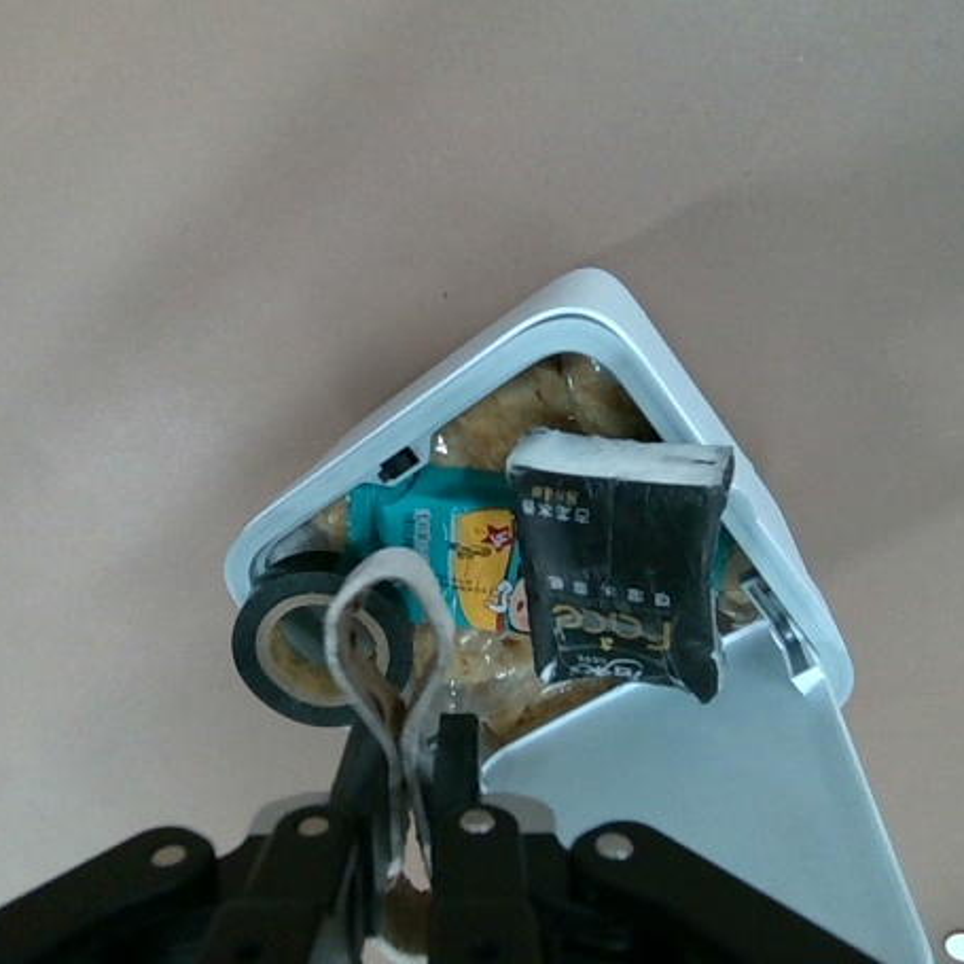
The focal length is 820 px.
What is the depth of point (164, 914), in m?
0.102
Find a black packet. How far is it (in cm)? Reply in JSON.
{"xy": [615, 566], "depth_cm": 20.3}
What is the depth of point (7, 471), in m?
0.407
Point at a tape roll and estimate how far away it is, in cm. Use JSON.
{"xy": [295, 649], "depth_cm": 25.8}
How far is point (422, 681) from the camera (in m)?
0.154
